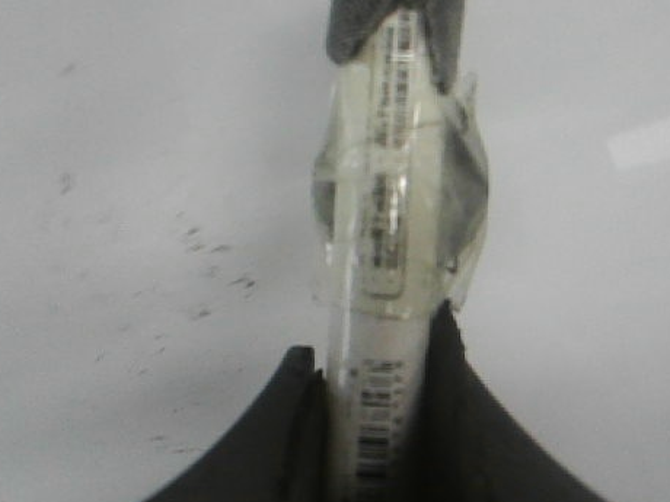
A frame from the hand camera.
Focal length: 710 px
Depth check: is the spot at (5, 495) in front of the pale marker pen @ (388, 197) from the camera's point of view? Nope
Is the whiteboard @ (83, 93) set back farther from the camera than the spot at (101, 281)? Nope
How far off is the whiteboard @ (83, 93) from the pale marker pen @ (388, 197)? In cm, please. They're about 12.7cm apart.
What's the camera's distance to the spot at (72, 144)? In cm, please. Its depth is about 21.1cm.
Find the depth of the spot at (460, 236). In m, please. About 0.113m from the camera.
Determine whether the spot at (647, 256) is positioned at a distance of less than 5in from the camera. Nope
